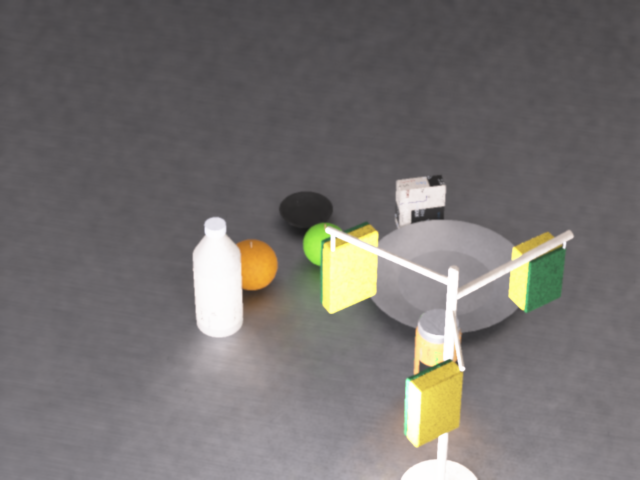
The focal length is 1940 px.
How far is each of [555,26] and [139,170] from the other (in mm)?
819

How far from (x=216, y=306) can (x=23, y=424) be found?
0.327m

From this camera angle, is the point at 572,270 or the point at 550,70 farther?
the point at 550,70

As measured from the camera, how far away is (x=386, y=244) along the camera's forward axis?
3.013 m

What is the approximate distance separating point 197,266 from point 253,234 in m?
0.262

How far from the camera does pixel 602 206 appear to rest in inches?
122.29

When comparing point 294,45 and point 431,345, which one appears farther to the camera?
point 294,45

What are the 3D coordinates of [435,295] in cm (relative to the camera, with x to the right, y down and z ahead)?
(17.5, 8.4, 294.7)

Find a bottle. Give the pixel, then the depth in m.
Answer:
[217,281], 2.811 m

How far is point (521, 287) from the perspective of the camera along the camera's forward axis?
8.223 feet

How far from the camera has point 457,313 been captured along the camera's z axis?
9.573ft

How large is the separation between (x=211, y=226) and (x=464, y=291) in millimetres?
508

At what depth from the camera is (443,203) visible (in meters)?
3.038

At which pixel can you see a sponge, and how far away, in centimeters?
(433, 402), 235.2 centimeters

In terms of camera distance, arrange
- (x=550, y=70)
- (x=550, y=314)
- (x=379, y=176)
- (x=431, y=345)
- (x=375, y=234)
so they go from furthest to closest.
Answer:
1. (x=550, y=70)
2. (x=379, y=176)
3. (x=550, y=314)
4. (x=431, y=345)
5. (x=375, y=234)

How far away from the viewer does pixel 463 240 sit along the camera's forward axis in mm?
3030

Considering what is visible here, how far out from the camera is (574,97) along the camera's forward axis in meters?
3.317

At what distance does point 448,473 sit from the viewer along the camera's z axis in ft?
8.757

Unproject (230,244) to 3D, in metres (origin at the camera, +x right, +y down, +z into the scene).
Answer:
(-0.129, 0.006, 2.804)
